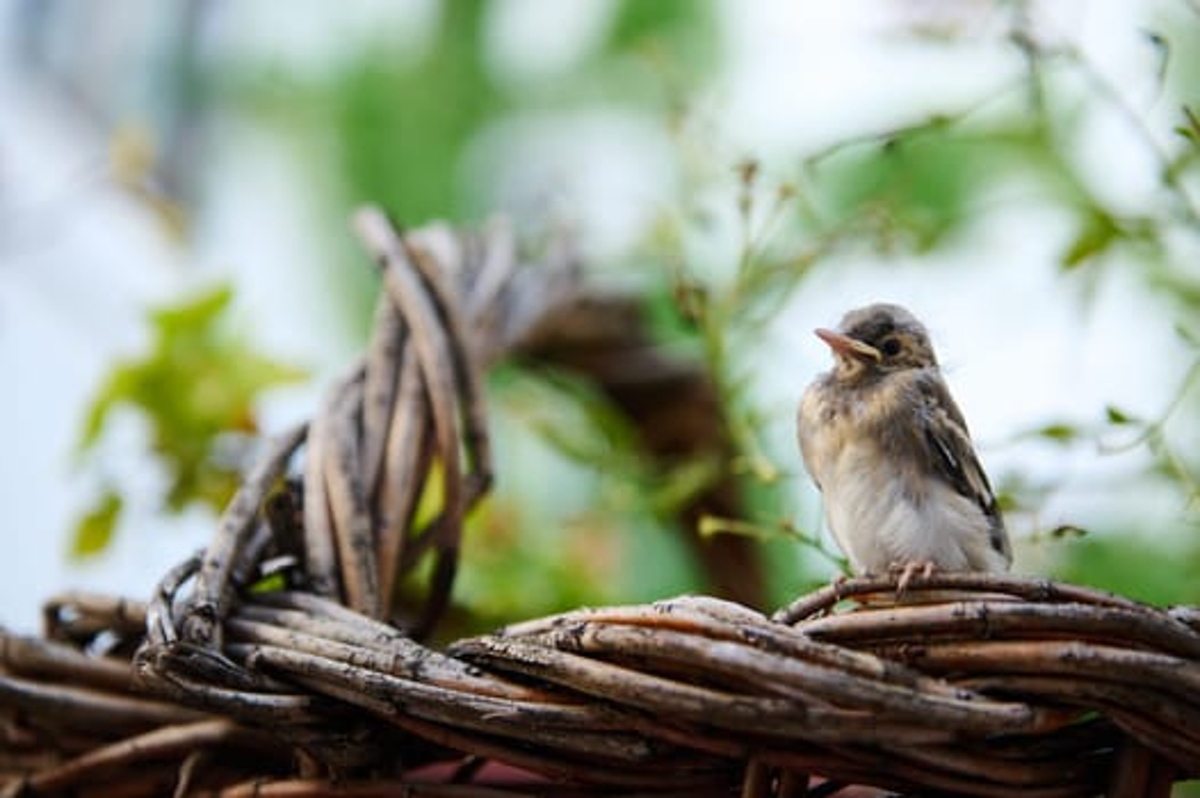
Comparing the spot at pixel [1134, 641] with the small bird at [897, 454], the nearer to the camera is the spot at pixel [1134, 641].
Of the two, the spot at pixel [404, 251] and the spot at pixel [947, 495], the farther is the spot at pixel [404, 251].
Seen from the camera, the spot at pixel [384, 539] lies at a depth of 0.601 m.
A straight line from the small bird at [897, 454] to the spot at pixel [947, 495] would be 0.017 m long.
